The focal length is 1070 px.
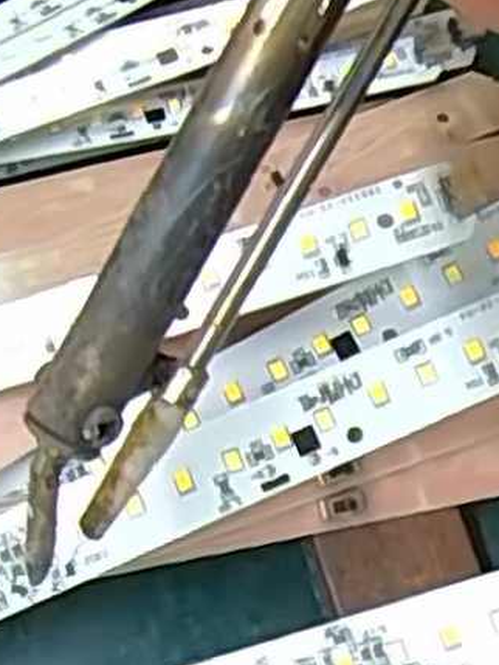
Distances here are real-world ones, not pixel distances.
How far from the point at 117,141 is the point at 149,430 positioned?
97mm

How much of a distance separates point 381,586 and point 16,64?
14.5 cm

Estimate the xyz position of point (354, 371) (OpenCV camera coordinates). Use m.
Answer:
(0.019, 0.007, 0.205)

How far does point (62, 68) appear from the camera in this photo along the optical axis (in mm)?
247

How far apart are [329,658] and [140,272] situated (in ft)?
0.303

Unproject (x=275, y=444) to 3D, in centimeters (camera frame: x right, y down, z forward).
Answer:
(0.5, 2.0, 20.4)

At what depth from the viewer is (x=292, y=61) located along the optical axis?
0.146 meters

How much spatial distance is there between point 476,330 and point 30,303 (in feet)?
0.285

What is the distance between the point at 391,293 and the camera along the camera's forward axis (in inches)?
8.47

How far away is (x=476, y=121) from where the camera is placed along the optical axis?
239 mm

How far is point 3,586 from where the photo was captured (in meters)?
0.200

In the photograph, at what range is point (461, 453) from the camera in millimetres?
218

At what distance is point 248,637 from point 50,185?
106 mm

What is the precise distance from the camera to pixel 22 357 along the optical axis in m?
0.207

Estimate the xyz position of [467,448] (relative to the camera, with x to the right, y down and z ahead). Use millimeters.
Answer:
(43, 22, 218)

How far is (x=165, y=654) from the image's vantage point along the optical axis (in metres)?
0.220

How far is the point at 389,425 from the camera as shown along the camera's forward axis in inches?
8.09

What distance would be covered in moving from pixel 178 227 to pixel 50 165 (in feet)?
0.333
